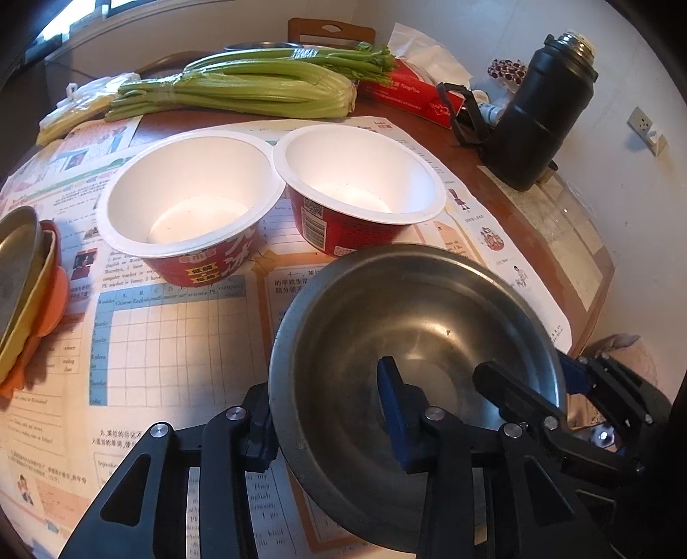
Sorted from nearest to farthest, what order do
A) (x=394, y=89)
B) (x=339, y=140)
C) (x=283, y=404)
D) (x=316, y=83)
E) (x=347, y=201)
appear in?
(x=283, y=404), (x=339, y=140), (x=347, y=201), (x=316, y=83), (x=394, y=89)

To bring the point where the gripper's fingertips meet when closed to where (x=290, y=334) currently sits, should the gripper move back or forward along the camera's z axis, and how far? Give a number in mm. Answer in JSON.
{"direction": "back", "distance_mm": 34}

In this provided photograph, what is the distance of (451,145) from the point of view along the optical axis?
1.100 feet

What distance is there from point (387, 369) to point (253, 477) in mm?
83

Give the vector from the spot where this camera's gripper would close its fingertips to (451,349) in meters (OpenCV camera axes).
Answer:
(0.065, -0.003, 0.012)

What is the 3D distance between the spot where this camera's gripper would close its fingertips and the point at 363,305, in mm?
31

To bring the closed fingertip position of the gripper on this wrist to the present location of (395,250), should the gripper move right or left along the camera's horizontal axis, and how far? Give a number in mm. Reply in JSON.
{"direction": "right", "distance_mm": 28}

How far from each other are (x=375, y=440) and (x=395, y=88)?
472 millimetres

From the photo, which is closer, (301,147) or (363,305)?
(363,305)

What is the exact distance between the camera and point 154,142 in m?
0.21

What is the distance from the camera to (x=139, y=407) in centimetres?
10.0

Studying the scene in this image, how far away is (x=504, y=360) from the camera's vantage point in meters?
0.13

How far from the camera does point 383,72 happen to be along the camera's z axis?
0.863 feet

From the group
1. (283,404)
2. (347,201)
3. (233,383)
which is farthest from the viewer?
(347,201)

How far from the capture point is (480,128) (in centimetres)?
36.3

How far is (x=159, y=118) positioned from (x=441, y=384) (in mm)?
438

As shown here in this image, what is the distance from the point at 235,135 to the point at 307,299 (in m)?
0.12

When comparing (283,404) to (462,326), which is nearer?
(283,404)

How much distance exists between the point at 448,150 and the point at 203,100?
348 mm

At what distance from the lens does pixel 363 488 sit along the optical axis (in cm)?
8.7

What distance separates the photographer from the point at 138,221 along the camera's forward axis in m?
0.13

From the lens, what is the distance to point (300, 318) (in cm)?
10.1

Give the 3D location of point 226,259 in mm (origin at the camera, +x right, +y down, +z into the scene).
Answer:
(-58, -18, 127)

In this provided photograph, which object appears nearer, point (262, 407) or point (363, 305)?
point (262, 407)

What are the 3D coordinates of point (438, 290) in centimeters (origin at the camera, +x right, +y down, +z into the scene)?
(5.5, -0.2, 14.0)

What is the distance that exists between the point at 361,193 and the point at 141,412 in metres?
0.21

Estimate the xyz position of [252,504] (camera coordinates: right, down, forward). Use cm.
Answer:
(-4.1, 10.0, 9.2)
